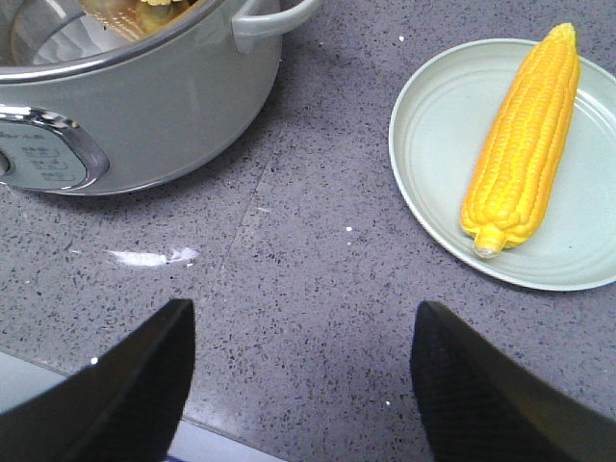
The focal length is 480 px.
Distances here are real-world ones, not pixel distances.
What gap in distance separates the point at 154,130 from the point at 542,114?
24.3 cm

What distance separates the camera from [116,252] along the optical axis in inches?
12.70

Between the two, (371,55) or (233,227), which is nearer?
(233,227)

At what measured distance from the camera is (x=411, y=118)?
1.165 ft

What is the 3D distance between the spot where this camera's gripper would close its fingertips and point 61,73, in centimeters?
17.4

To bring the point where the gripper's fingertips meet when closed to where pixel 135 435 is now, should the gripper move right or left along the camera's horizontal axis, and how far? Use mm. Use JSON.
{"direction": "left", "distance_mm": 29}

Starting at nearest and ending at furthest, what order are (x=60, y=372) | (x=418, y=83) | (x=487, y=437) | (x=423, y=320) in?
1. (x=487, y=437)
2. (x=423, y=320)
3. (x=60, y=372)
4. (x=418, y=83)

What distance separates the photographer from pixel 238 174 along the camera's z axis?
34.9cm

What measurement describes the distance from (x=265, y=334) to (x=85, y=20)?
0.261 metres

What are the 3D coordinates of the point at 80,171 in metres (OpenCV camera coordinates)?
(-0.125, -0.025, 0.265)

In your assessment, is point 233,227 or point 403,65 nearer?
point 233,227

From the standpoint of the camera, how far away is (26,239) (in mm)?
324

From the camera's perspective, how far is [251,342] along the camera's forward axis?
0.303 meters

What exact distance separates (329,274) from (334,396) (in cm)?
7.6

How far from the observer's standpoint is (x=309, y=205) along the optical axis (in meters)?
0.342

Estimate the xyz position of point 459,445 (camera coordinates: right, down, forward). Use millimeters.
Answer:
(29, 43, 92)

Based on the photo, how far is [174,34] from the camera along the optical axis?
0.228 metres

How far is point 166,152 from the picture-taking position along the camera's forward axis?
28.4cm

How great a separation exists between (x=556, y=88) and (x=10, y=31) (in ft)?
1.220

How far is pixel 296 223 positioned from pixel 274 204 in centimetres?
2.2

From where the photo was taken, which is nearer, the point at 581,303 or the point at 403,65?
the point at 581,303

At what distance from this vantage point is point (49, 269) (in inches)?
12.47

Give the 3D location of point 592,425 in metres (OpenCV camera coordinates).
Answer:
(0.041, 0.030, 0.069)

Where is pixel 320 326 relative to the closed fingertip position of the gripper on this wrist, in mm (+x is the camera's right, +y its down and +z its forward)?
(8, 41, 188)

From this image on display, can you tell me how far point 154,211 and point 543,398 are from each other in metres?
0.298

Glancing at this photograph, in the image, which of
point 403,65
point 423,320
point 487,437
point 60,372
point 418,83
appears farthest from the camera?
point 403,65

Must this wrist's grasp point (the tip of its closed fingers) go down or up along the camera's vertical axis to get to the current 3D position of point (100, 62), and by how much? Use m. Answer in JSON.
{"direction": "up", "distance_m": 0.101}
